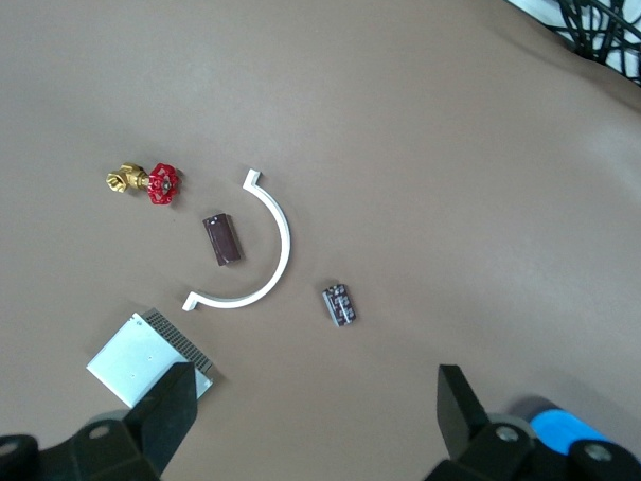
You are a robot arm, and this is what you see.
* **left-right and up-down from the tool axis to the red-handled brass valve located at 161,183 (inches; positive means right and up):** -8.0, 3.5
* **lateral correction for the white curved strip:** left
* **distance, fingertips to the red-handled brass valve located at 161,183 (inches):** 15.7
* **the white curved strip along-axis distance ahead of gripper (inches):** 13.6
